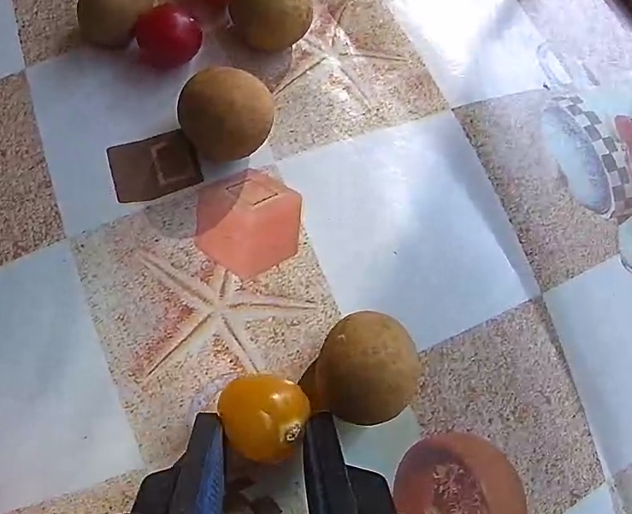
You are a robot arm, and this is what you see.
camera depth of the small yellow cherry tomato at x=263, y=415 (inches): 4.3
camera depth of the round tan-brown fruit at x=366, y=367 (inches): 4.7
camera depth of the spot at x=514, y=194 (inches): 6.4
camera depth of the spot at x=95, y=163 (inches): 5.6
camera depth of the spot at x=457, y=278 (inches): 6.0
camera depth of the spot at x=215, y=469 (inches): 4.0
